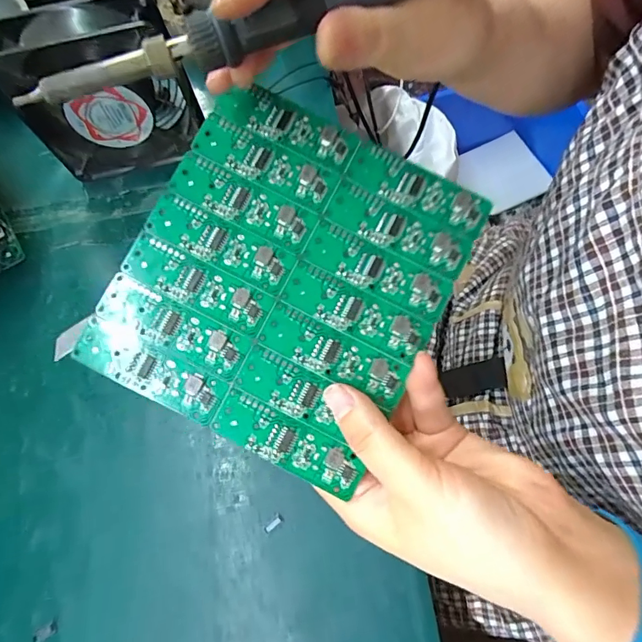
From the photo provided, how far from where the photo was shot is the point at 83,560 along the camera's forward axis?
0.914ft

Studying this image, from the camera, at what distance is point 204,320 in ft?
0.637

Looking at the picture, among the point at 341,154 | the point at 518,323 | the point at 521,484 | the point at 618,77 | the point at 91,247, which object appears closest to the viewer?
the point at 521,484

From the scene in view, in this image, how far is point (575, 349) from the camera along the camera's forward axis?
0.216 meters

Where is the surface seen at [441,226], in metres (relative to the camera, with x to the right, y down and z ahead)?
(0.056, -0.044, 0.201)

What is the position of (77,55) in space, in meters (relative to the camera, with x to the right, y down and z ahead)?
(-0.160, -0.174, 0.286)

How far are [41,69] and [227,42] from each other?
217mm

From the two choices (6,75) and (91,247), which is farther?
(91,247)

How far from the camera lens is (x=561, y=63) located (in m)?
0.294

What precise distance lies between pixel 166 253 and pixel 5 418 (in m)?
0.225

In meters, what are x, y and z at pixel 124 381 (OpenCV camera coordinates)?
(-0.086, 0.026, 0.190)

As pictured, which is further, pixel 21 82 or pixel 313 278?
pixel 21 82

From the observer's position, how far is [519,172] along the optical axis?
3.451 feet

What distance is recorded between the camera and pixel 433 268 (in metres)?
0.199

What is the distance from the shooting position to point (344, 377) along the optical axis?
0.634 ft

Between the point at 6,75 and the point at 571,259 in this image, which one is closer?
the point at 571,259

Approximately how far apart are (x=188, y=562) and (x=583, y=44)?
42.8 centimetres

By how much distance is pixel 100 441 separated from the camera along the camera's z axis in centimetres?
29.9

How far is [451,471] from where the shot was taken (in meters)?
0.168

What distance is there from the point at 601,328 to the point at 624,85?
0.126m

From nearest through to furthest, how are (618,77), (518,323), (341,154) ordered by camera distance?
(341,154) → (618,77) → (518,323)

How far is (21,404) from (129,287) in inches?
7.82

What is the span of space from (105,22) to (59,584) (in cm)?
36.6
